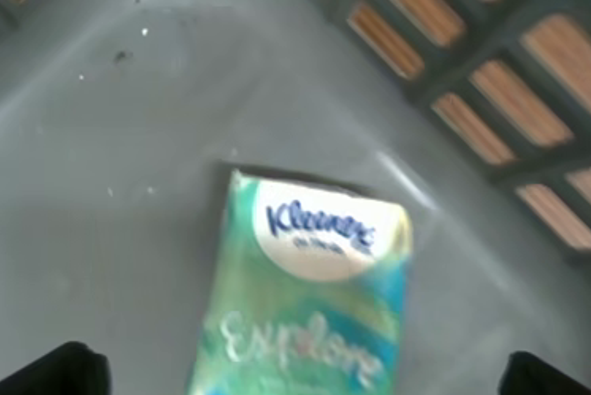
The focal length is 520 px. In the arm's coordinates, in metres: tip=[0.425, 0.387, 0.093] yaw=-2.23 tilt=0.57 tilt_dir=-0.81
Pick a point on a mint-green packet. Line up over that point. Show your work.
Mint-green packet: pixel (285, 260)
Spot straight below the gripper: (281, 335)
Gap right in the picture ≈ 0.001 m
Gap up in the picture ≈ 0.020 m
Picture right, in the arm's axes = (cos(yaw), sin(yaw)) = (cos(-2.23), sin(-2.23)) = (-0.612, -0.790)
Picture up, in the arm's axes = (-sin(yaw), cos(yaw)) = (0.790, -0.612)
Move = gap right × picture right + gap up × picture up = 0.001 × (-0.612, -0.790) + 0.020 × (0.790, -0.612) = (0.015, -0.013) m
Goal = tip + move = (0.425, 0.387) + (0.015, -0.013) = (0.440, 0.374) m
Distance to move = √(0.015² + (-0.013)²) = 0.01985 m
Lined up before the move (within 0.02 m)? 0.01985 < 0.02, so yes
